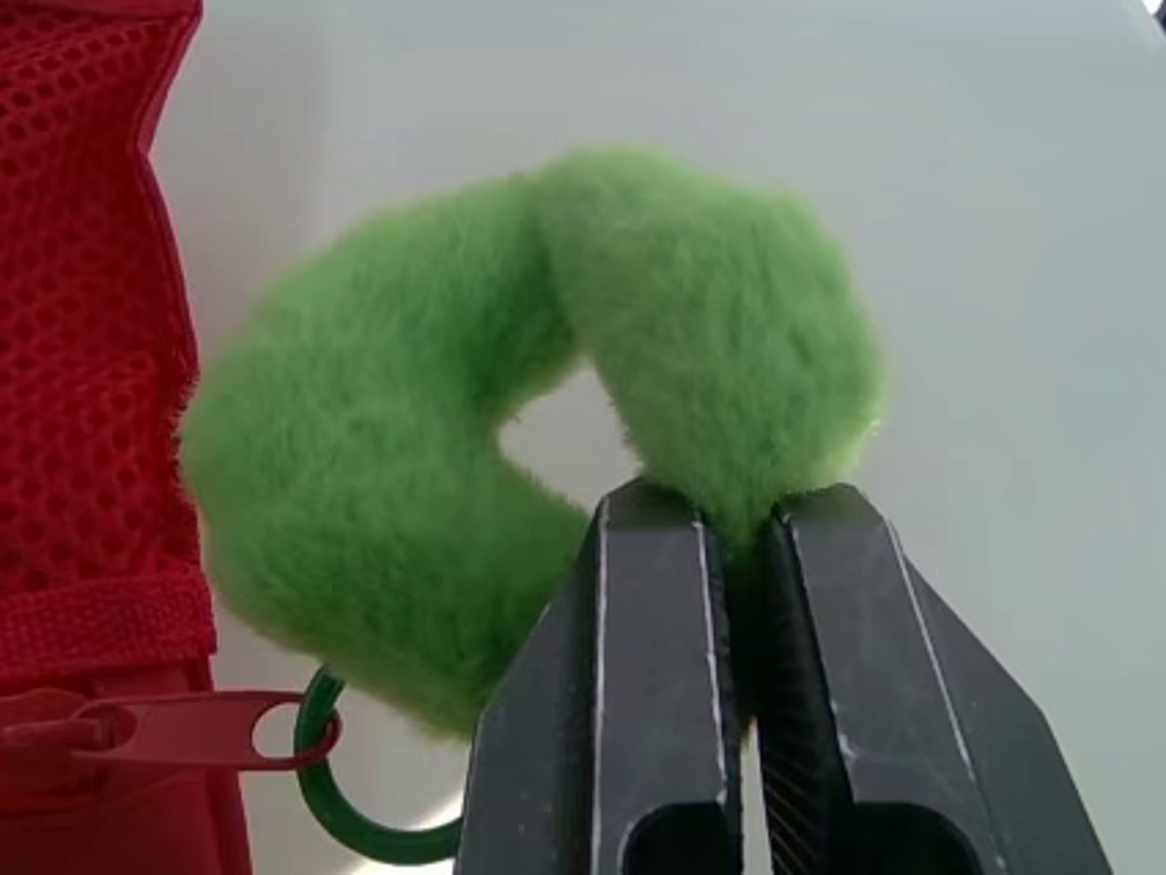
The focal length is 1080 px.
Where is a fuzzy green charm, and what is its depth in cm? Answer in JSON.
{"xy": [379, 536], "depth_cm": 9.0}
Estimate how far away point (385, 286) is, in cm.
10.2
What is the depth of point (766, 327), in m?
0.088
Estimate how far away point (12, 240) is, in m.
0.156
